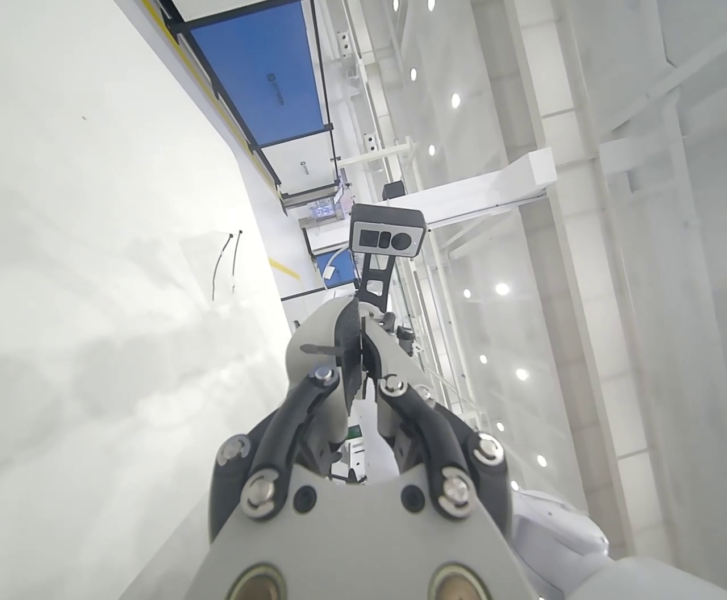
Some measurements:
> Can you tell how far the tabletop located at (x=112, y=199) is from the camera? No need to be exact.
0.24 metres.
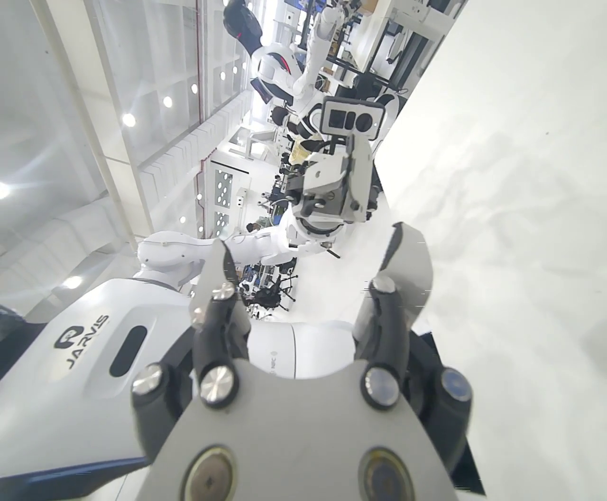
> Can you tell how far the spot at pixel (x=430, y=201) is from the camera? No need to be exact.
0.31 metres.
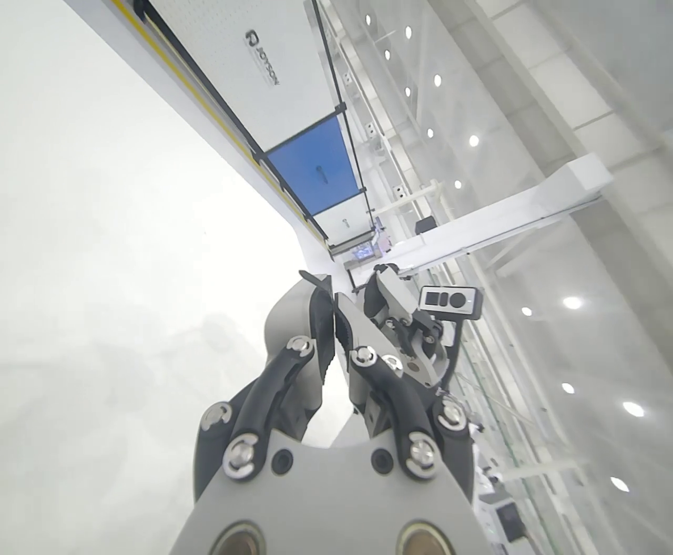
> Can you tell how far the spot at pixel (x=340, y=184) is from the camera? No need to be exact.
2.98 metres.
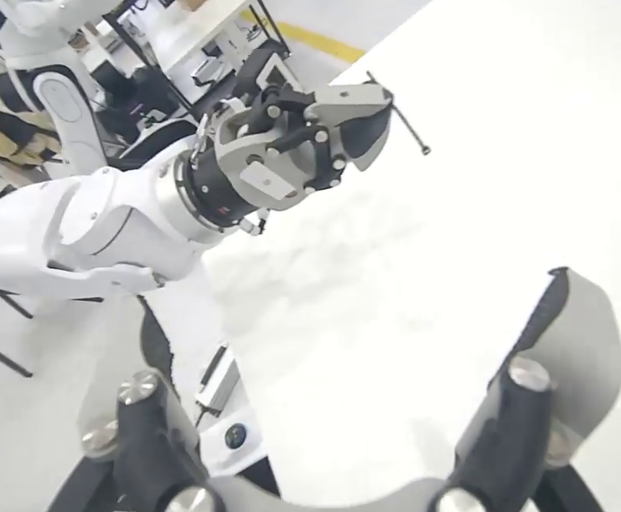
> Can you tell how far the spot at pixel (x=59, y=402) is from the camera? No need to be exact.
1.77 metres.
